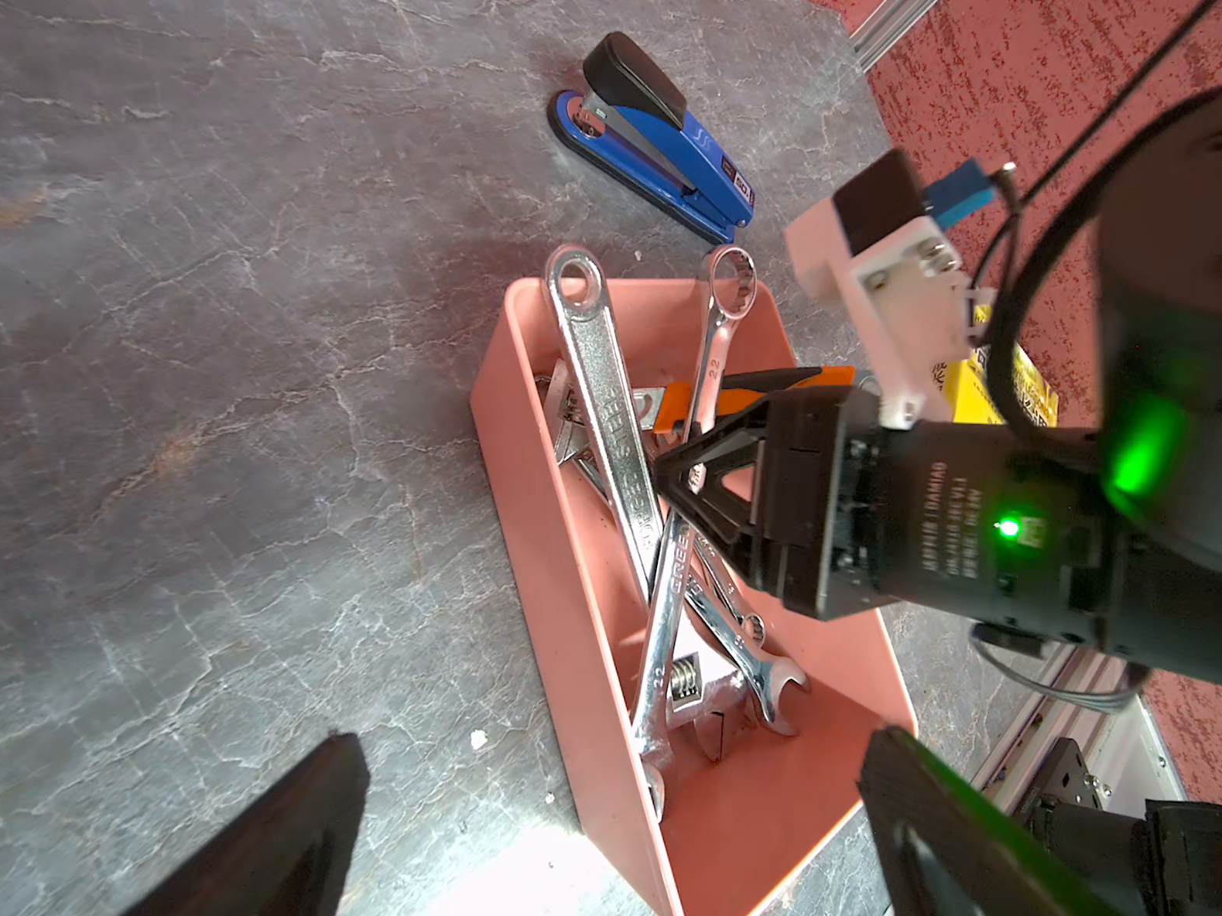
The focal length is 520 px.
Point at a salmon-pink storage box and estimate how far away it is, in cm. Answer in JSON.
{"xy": [757, 807], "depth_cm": 23.6}
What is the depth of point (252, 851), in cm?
6.8
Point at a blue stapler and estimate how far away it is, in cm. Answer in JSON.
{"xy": [628, 124], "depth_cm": 33.6}
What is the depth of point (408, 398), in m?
0.251
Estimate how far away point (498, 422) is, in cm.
22.7
